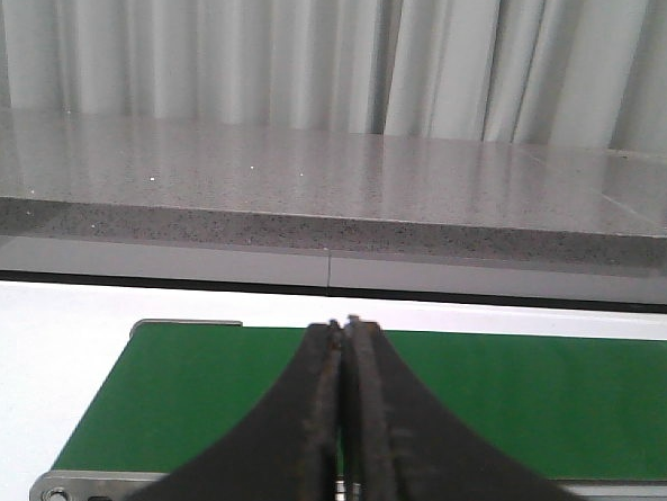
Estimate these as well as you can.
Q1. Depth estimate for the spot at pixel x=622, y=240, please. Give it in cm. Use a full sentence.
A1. In this image, the depth of the spot at pixel x=622, y=240 is roughly 60.4 cm.

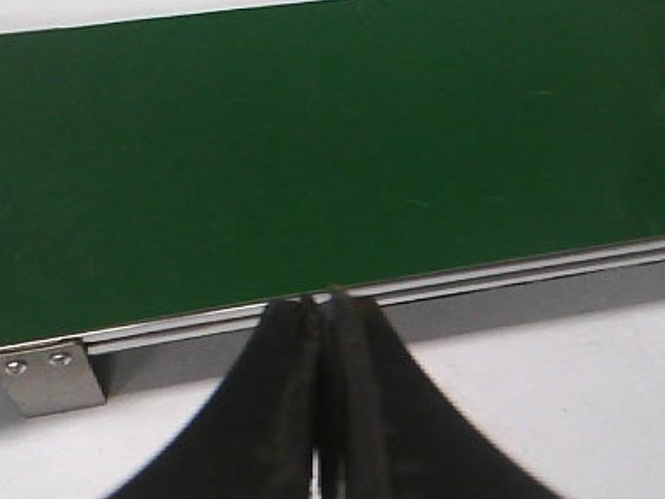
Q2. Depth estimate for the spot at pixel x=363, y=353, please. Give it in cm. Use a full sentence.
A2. In this image, the depth of the spot at pixel x=363, y=353 is roughly 9.8 cm.

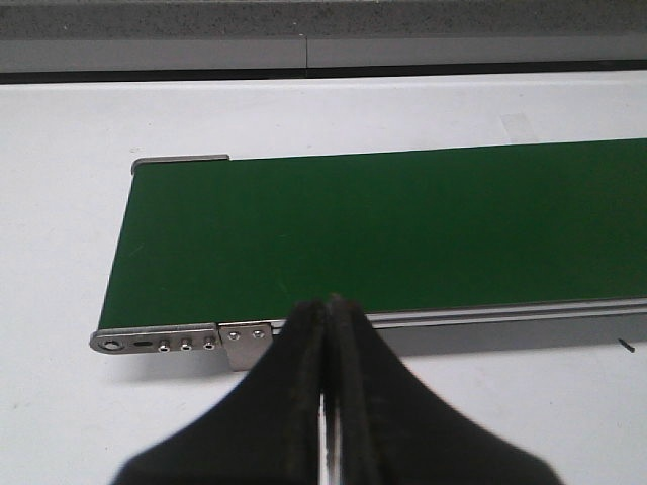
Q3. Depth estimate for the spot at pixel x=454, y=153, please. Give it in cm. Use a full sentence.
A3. In this image, the depth of the spot at pixel x=454, y=153 is roughly 41.6 cm.

